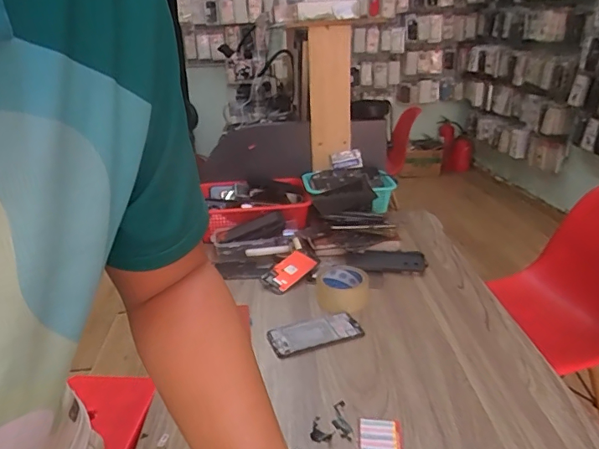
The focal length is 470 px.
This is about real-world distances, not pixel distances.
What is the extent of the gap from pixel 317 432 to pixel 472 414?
21.2 cm

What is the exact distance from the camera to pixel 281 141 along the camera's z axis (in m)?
1.33

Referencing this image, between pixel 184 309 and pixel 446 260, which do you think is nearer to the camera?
pixel 184 309

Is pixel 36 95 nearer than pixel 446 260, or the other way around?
pixel 36 95

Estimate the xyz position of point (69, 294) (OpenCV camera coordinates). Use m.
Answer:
(-0.136, 0.041, 0.278)

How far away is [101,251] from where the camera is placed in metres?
0.29

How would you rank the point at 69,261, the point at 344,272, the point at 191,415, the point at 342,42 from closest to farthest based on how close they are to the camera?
the point at 69,261 → the point at 191,415 → the point at 344,272 → the point at 342,42

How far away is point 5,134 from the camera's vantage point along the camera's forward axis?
0.21 m

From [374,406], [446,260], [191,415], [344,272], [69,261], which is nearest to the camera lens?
[69,261]

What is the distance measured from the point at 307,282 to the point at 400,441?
1.384 feet

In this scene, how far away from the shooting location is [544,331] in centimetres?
146.1

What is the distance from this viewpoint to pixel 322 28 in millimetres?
1198

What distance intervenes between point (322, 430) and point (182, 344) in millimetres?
324

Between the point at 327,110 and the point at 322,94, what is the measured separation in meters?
0.05

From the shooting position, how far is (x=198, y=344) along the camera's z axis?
376 mm

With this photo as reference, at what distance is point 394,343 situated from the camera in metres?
0.79

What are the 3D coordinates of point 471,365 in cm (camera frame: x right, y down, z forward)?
(26.6, 21.9, 72.8)

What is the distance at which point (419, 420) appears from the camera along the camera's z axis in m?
0.63

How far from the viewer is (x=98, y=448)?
52.1 centimetres

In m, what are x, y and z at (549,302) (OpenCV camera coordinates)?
(0.786, 0.246, 1.474)

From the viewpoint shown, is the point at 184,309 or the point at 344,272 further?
the point at 344,272

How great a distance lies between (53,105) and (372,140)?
1146 millimetres

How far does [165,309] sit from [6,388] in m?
0.14
